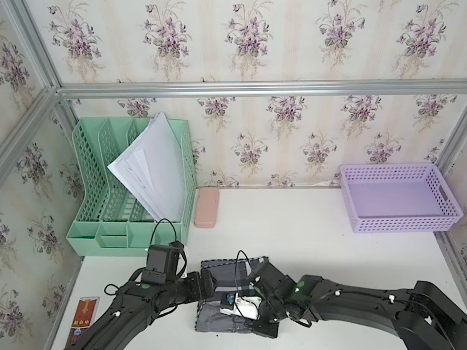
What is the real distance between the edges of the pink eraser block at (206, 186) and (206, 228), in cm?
17.9
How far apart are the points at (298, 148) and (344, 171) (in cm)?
18.6
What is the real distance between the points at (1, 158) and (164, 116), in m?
0.439
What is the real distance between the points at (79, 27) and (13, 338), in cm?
77.5
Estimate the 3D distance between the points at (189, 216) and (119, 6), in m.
0.600
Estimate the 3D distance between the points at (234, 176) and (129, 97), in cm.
42.8
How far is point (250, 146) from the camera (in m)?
1.156
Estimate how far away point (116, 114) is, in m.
1.044
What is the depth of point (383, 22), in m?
0.871
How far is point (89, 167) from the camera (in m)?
1.102
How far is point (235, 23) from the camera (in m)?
0.870
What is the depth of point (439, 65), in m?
0.953
